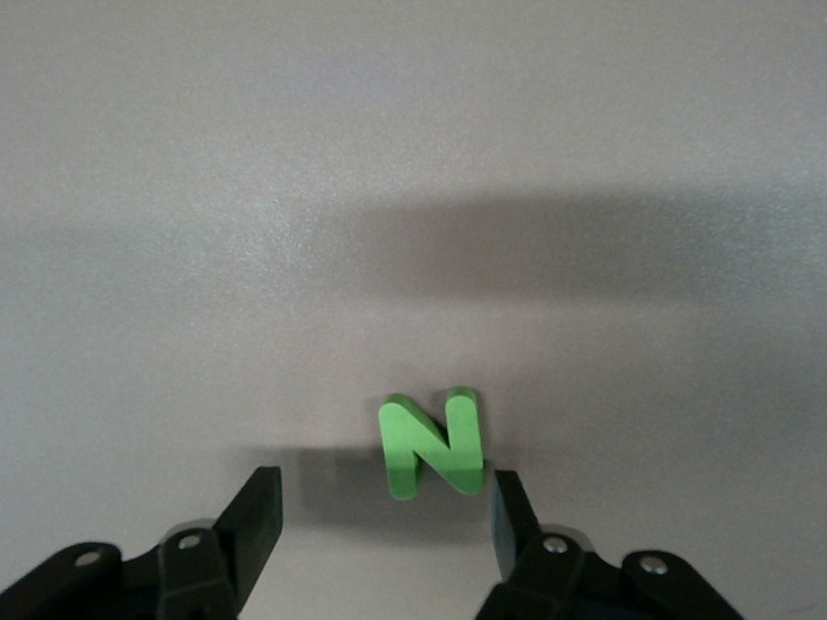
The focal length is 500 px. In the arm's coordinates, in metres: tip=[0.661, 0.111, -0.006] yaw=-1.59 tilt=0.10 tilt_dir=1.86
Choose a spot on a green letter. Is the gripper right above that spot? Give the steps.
Green letter: at (411, 438)
Going straight down, the gripper lands at: (386, 504)
Gap right in the picture ≈ 0.010 m
Gap up in the picture ≈ 0.026 m
Picture right, in the arm's axes = (cos(yaw), sin(yaw)) = (cos(-1.59), sin(-1.59)) = (-0.019, -1.000)
Picture up, in the arm's axes = (-sin(yaw), cos(yaw)) = (1.000, -0.019)
Move = gap right * picture right + gap up * picture up = 0.010 * (-0.019, -1.000) + 0.026 * (1.000, -0.019) = (0.026, -0.010) m
New position = tip + move = (0.661, 0.111) + (0.026, -0.010) = (0.687, 0.101) m
Length of the move = sqrt(0.026^2 + (-0.010)^2) = 0.028 m
Lined up (within 0.02 m)? 0.028 >= 0.02, so no
